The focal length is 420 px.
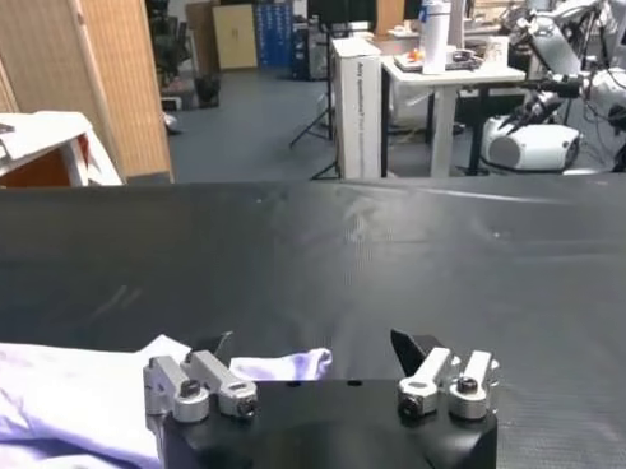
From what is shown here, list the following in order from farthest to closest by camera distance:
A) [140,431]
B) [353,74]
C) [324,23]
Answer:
[324,23] > [353,74] > [140,431]

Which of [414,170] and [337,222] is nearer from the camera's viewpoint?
[337,222]

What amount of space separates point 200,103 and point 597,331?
519.1 centimetres

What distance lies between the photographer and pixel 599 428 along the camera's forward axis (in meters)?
0.255

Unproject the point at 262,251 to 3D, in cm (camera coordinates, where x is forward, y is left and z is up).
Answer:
(44.7, 5.5, -1.8)

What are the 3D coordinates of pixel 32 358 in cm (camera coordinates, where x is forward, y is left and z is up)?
(31.1, 21.7, -9.6)

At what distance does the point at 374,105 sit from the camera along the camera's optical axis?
1.241m

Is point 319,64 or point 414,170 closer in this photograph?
point 414,170

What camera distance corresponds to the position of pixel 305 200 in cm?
54.9

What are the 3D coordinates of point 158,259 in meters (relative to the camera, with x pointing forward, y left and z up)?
(0.443, 0.166, -0.027)

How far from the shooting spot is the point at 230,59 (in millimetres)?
7395

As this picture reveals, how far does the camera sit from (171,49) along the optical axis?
5.218m

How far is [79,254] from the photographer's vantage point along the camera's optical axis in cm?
45.9

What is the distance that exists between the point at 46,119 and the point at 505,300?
1.222 meters

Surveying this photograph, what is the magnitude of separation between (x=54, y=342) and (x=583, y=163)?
319.5 cm

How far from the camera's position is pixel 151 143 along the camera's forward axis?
257.4cm

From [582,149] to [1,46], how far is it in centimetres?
358.1

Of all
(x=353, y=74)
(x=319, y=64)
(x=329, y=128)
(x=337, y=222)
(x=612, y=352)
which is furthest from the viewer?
(x=319, y=64)

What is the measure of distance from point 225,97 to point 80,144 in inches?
173.25

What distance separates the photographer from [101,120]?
2116mm

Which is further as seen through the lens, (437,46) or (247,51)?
(247,51)

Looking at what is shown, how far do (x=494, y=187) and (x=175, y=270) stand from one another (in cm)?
41.1

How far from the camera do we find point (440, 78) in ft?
4.110
